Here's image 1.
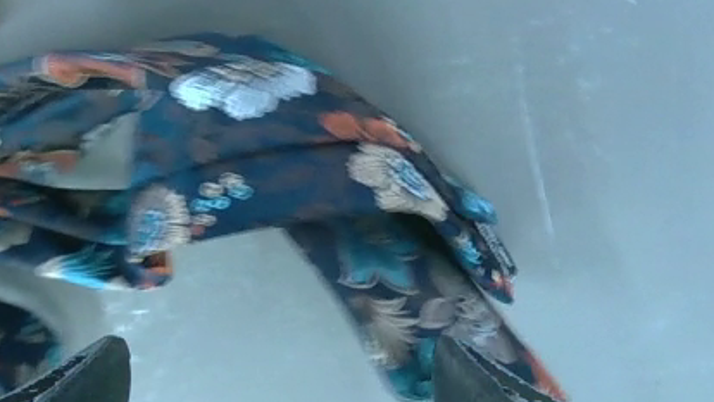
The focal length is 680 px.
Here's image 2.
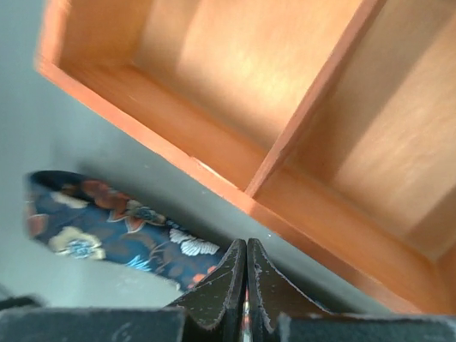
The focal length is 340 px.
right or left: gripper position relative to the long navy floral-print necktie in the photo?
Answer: Right
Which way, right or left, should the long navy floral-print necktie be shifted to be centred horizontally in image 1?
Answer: Right
